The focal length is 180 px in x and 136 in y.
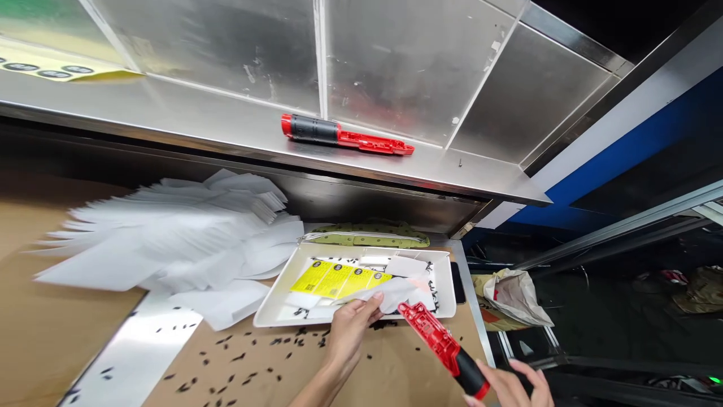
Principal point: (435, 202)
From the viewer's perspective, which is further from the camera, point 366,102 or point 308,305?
point 308,305

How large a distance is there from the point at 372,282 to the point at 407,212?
0.885 ft

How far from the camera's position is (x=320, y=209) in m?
0.535

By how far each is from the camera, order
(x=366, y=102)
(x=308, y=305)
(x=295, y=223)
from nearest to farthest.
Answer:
1. (x=366, y=102)
2. (x=308, y=305)
3. (x=295, y=223)

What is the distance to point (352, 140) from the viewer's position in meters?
0.241

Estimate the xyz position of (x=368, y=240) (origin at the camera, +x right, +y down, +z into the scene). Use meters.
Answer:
(-0.162, 0.124, 0.447)

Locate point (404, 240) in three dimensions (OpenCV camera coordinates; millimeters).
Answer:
(-80, 133, 480)

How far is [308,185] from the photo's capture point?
17.75 inches

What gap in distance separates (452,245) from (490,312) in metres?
0.577

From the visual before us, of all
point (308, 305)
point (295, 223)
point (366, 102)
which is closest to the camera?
point (366, 102)

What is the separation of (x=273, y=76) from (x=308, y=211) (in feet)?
1.358

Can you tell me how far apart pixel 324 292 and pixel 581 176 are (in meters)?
0.741

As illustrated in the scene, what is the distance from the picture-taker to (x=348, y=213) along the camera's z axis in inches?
22.40

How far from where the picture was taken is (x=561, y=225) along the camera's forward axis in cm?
84.3

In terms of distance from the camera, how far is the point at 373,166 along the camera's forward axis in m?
0.251

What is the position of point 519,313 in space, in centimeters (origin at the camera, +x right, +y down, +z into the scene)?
(33.7, 58.8, 73.8)

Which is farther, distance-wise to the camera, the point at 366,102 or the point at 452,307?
the point at 452,307

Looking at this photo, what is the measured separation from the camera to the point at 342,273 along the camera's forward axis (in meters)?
0.449

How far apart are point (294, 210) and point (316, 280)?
10.38 inches

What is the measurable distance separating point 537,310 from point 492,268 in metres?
0.601

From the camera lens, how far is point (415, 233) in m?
0.513

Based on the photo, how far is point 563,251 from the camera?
80.4cm
